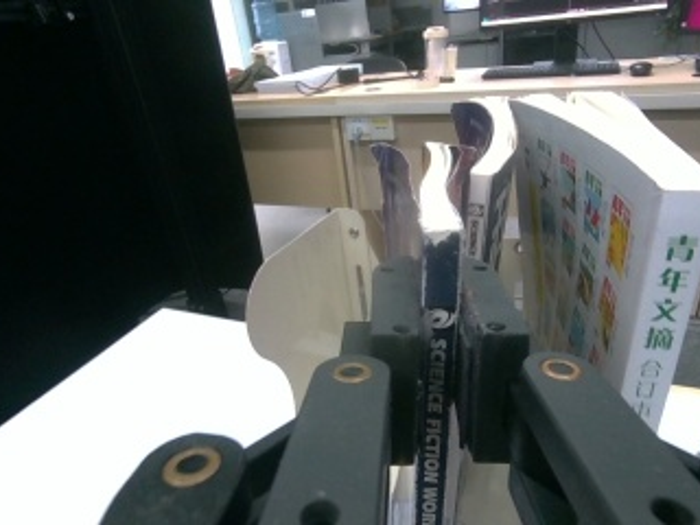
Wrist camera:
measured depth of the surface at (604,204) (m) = 0.188
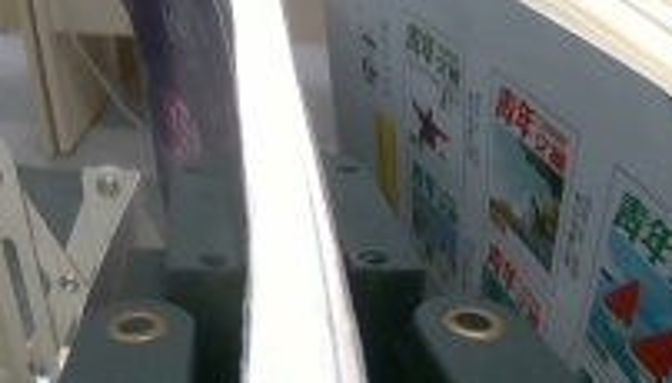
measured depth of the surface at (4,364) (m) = 0.319
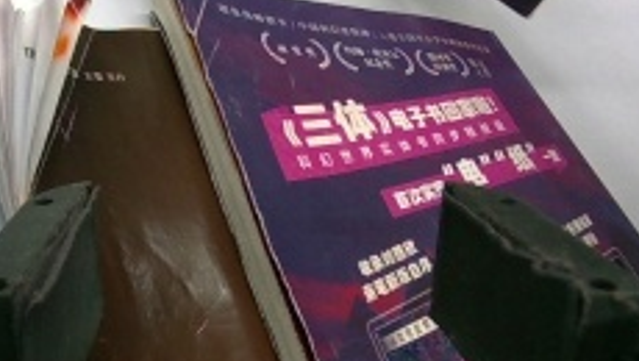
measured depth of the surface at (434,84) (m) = 0.253
